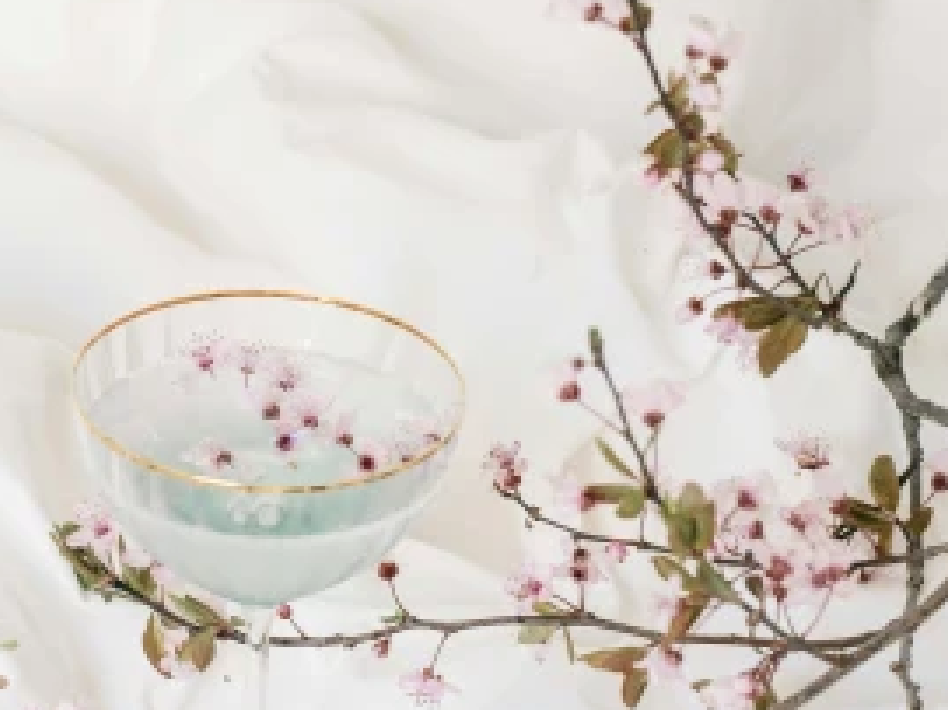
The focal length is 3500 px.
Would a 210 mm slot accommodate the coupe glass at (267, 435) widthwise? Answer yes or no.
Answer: yes
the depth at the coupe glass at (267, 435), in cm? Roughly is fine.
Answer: 102 cm or so.
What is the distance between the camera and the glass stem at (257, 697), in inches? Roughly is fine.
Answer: 38 in, roughly.
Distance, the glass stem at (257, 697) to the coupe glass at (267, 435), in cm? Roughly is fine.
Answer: Estimated: 8 cm.
